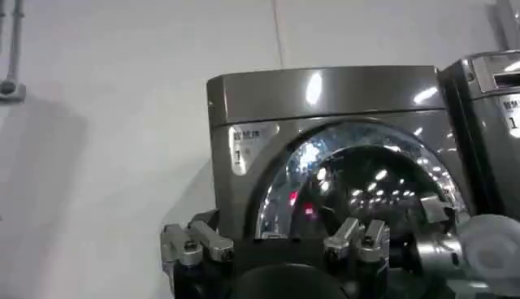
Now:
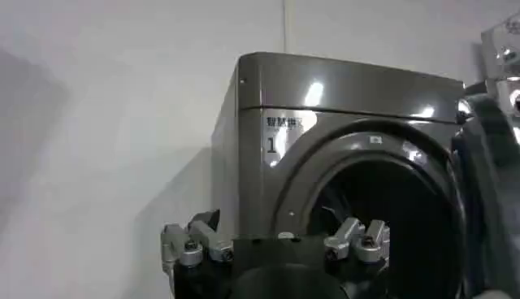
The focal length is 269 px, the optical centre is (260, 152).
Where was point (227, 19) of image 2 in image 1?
[221, 31]
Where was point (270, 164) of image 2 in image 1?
[239, 174]
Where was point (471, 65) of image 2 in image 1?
[486, 30]
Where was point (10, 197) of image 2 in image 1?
[53, 219]
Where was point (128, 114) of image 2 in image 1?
[140, 134]
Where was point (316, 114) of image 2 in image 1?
[278, 123]
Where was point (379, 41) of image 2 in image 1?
[378, 23]
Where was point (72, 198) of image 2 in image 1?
[102, 215]
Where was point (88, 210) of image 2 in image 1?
[116, 224]
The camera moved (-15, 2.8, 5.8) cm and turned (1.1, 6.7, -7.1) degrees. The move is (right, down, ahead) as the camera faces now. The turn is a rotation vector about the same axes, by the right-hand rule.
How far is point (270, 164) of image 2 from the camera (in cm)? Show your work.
Match in image 1: (239, 174)
Lens distortion: small
Without the rotation = (239, 174) rotated by (-1.1, -6.7, 7.1) degrees = (204, 175)
Disparity in x = 204 − 270 = -66 px
Pixels from centre = 204 − 260 = -56 px
Depth = (focal length × move right − pixels from centre × move ahead) / disparity = (269 × (-15) − (-56) × 5.8) / (-66) = (-4035 − (-324.8)) / (-66) = -3710.2 / (-66) = 56.2 cm
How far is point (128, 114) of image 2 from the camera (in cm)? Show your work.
Match in image 1: (140, 134)
Lens distortion: small
Without the rotation = (140, 134) rotated by (-1.1, -6.7, 7.1) degrees = (103, 121)
Disparity in x = 103 − 128 = -25 px
Pixels from centre = 103 − 260 = -157 px
Depth = (focal length × move right − pixels from centre × move ahead) / disparity = (269 × (-15) − (-157) × 5.8) / (-25) = (-4035 − (-910.6)) / (-25) = -3124.4 / (-25) = 125.0 cm
